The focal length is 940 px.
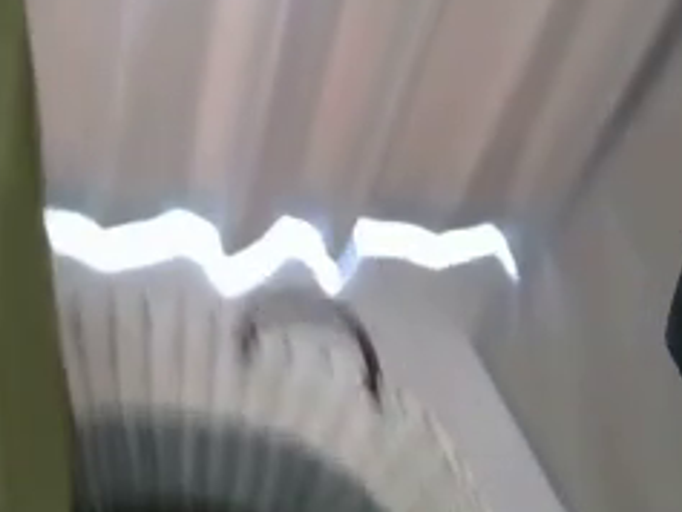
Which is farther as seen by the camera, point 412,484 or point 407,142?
point 407,142

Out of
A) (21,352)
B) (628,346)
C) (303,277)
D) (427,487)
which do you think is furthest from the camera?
(303,277)

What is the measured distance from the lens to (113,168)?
155.0cm

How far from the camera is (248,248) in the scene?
5.598 ft

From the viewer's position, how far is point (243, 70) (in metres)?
1.48

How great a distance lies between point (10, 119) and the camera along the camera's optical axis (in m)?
0.42

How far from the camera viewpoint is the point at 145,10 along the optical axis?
1353 mm

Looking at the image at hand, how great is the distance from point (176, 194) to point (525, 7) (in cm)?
66.0

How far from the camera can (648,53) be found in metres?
1.62

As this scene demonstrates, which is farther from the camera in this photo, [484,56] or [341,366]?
[484,56]

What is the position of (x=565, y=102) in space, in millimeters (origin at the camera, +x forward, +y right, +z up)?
(1718, 398, 275)

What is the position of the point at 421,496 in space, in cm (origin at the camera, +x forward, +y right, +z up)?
(90.7, 7.7, -23.4)

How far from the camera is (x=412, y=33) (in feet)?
4.97

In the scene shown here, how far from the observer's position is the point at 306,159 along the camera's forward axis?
1.65 metres

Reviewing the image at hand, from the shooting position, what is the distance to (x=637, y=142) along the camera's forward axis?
1433mm

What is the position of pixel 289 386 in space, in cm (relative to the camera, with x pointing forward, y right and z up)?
(94.2, -5.4, -13.3)

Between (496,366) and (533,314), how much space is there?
132 millimetres

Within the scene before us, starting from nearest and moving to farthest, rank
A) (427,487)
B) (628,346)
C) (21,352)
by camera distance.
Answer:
(21,352) < (427,487) < (628,346)

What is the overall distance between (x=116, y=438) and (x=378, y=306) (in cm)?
75.2

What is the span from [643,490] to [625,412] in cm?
11.2

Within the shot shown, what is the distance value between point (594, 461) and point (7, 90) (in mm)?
1216

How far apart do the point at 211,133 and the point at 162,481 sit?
0.69 meters
